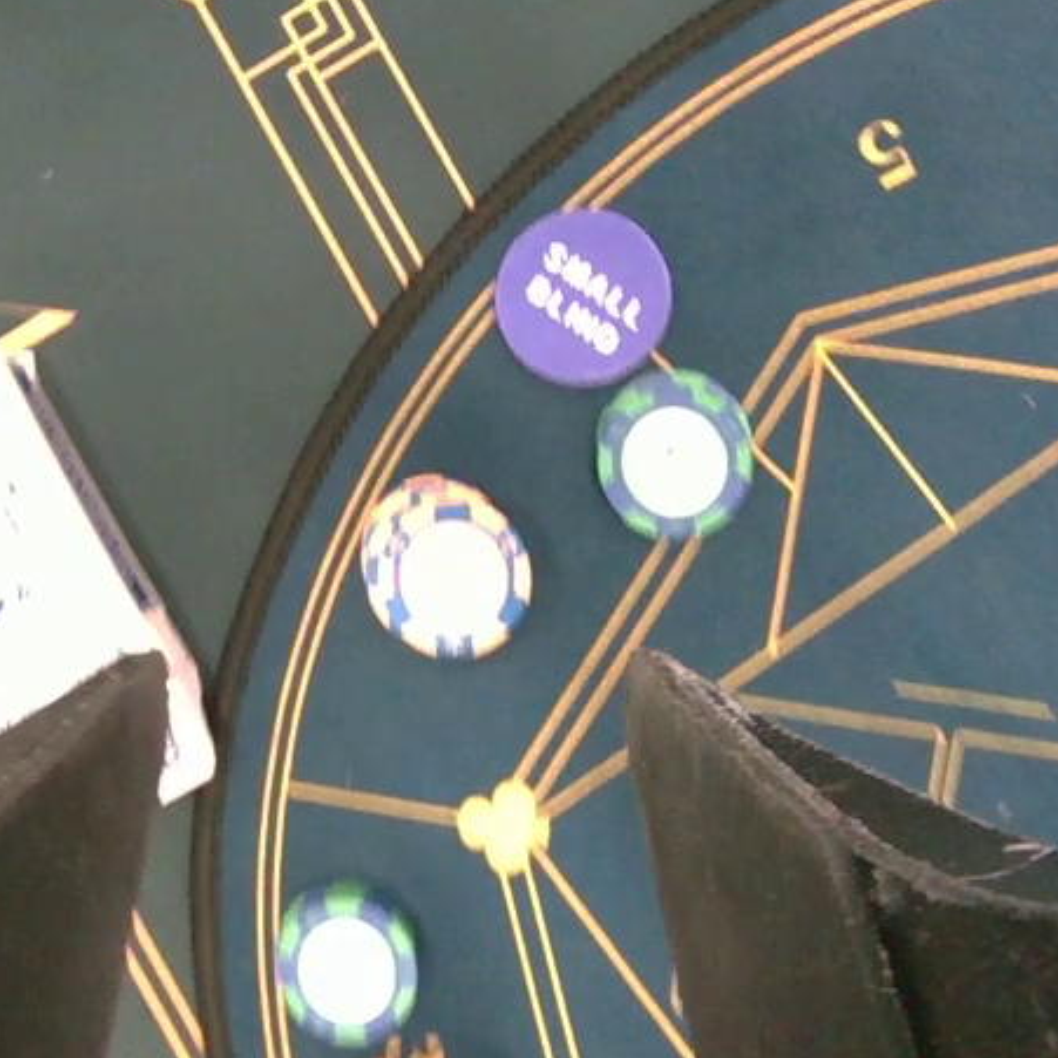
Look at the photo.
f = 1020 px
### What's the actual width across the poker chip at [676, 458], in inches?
1.6 in

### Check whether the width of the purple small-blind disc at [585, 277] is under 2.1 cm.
No

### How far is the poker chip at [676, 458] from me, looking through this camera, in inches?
10.6 in

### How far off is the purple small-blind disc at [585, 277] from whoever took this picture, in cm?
27.6 cm

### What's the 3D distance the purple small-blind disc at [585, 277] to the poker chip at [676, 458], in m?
0.055 m

